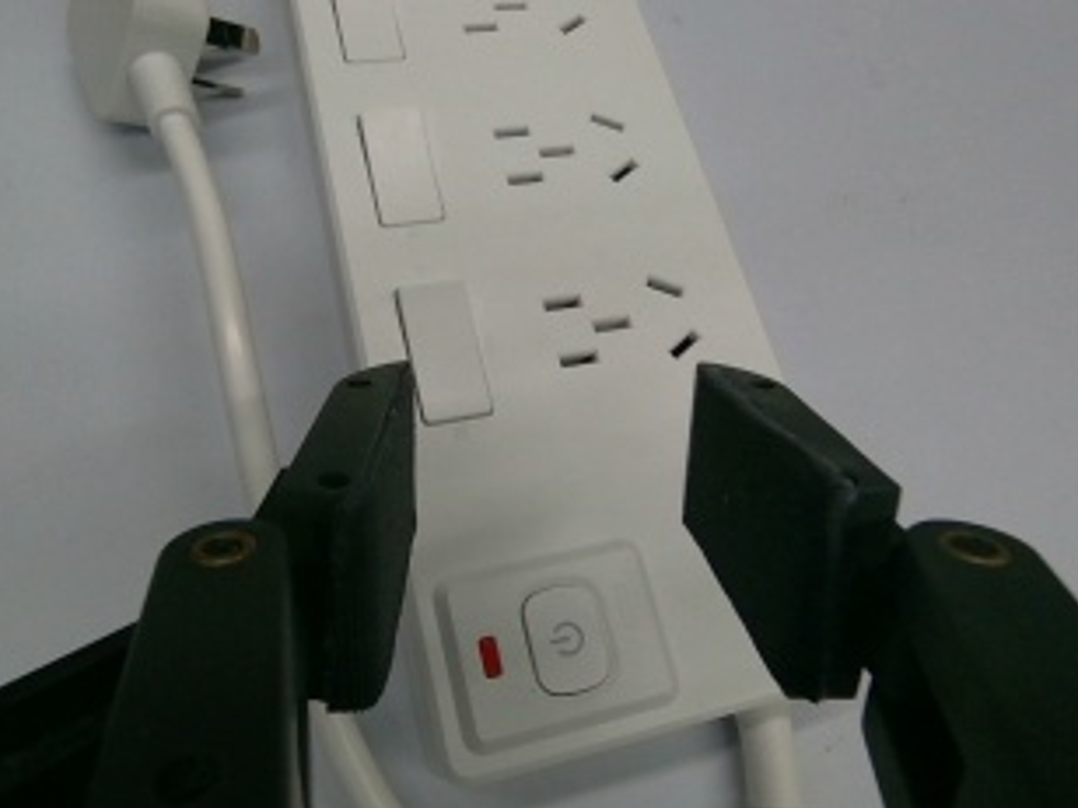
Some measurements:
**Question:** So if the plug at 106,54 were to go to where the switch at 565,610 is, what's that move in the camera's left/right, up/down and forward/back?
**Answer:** 9.8 cm right / 11.4 cm down / 3.4 cm back

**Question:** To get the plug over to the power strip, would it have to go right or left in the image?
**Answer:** Right

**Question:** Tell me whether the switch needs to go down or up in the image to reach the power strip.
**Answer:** Up

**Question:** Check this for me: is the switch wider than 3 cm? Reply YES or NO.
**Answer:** NO

